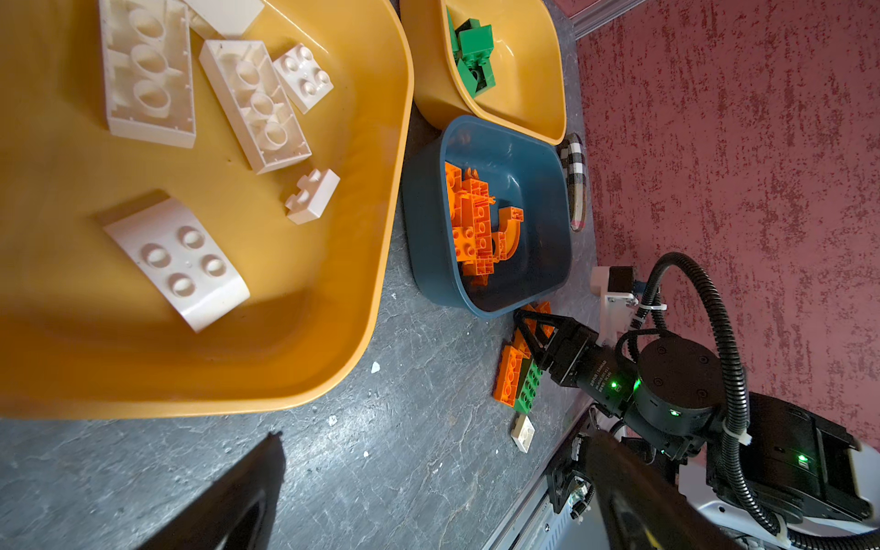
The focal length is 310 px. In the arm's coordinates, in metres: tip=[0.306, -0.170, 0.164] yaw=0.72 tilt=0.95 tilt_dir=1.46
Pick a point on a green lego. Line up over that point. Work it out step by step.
Green lego: pixel (530, 375)
Spot straight below the gripper: (313, 394)
Offset right in the picture ≈ 0.313 m
Offset up in the picture ≈ -0.042 m (measured in the arm's xy plane; from this camera angle, the point appears above the landing spot)
Picture right, in the arm's axes = (cos(yaw), sin(yaw)) = (cos(0.72), sin(0.72)) = (0.752, 0.659)
Picture up, in the arm's axes = (-sin(yaw), cos(yaw)) = (-0.659, 0.752)
Move = offset right × picture right + offset up × picture up = 0.313 × (0.752, 0.659) + (-0.042) × (-0.659, 0.752) = (0.263, 0.175) m
Goal = tip + move = (0.306, -0.170) + (0.263, 0.175) = (0.569, 0.005) m
Length of the move = √(0.263² + 0.175²) = 0.316 m
Lined up before the move (within 0.02 m)? 0.316 ≥ 0.02, so no
